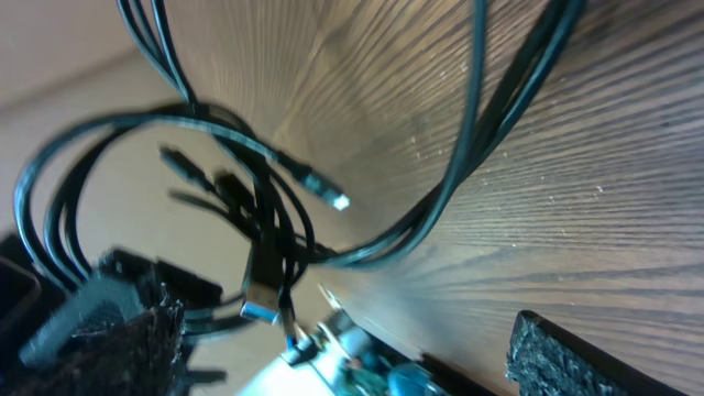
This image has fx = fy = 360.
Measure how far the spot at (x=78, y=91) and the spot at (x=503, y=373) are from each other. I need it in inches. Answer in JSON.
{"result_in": 37.6}
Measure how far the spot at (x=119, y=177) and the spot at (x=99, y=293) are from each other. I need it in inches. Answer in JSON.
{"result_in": 30.8}
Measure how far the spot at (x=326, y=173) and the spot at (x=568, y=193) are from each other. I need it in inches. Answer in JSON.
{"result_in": 9.6}
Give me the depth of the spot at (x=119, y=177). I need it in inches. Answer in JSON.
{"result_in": 31.2}
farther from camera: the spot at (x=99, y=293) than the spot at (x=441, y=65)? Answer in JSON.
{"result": false}
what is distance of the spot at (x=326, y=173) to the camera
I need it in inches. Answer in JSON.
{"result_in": 14.2}
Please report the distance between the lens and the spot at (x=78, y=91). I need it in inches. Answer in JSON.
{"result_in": 30.8}
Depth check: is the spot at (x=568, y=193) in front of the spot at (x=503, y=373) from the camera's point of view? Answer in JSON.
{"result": true}
